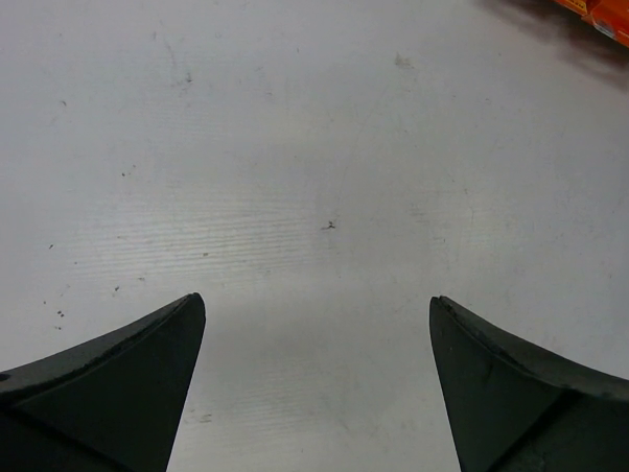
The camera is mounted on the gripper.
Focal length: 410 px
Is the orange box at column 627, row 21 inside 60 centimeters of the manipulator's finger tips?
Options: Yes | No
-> Yes
